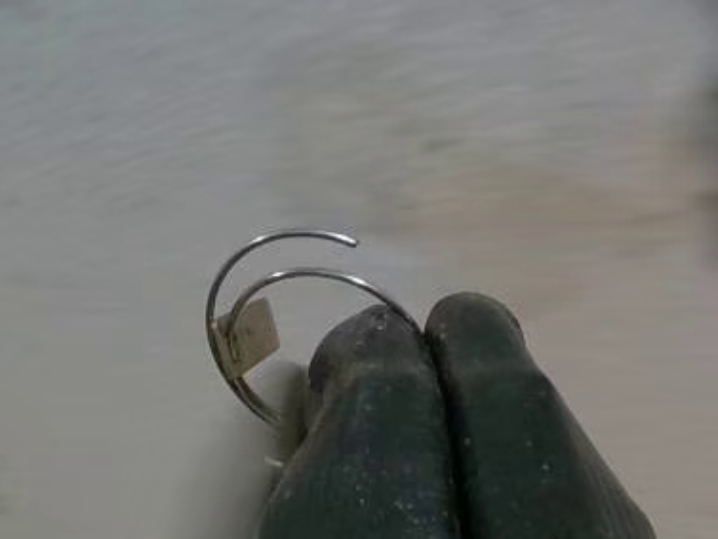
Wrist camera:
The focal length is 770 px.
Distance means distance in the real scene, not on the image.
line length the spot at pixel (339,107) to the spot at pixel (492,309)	0.098 metres
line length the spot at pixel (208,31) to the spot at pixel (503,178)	0.076 metres
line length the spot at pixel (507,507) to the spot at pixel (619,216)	0.129 metres
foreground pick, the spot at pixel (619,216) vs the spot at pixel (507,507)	the spot at pixel (507,507)
